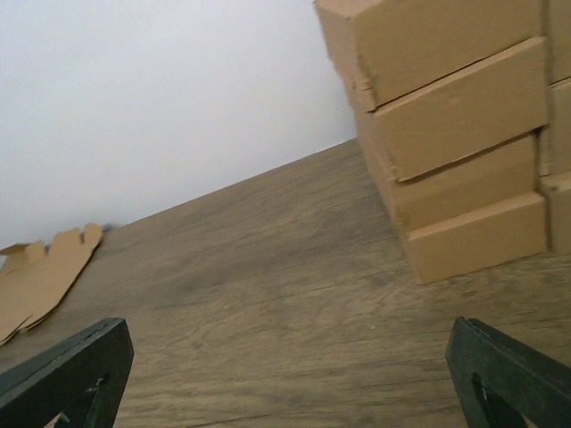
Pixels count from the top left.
- fingers to the paper box near [498, 174] how far
Use cm. Tell me briefly.
- Around 19.9 cm, I'd say.
- Lateral shift needed to align the end effector with the brown box near [556, 186]? Use cm. Tell me briefly.
- Roughly 17.1 cm to the right.
- How much more forward travel do the fingers need to be level with the brown box near [556, 186]? Use cm. Answer in a sentence.
- It's 13.7 cm.
